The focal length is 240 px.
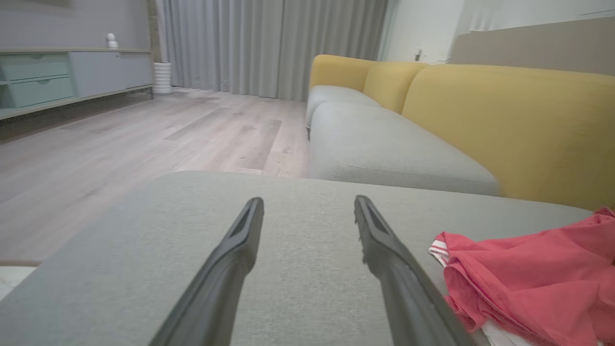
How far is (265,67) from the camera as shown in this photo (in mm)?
3522

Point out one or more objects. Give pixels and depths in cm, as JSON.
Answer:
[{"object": "garment", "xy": [524, 269], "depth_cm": 22.6}, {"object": "yellow backrest", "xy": [509, 125], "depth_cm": 76.4}]

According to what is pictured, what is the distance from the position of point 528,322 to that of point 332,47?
388.7 centimetres

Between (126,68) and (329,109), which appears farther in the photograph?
(126,68)

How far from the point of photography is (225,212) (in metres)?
0.344

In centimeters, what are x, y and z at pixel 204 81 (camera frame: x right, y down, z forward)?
(-158.7, -156.9, 359.7)

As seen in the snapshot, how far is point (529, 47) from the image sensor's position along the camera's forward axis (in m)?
1.041

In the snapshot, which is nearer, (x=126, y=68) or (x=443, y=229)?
(x=443, y=229)

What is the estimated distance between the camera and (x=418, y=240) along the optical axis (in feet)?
1.046

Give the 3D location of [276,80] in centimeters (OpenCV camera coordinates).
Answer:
(-48.5, -158.9, 361.6)

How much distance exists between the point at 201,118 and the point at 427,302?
7.961ft

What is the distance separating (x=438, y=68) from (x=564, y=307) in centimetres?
145.5

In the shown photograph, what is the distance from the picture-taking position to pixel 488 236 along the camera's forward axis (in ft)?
1.135

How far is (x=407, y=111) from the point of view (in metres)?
1.566

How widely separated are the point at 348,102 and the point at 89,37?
2446mm

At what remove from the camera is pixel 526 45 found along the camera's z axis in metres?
1.056

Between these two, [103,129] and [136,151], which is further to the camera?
[103,129]

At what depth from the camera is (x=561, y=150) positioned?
0.606m
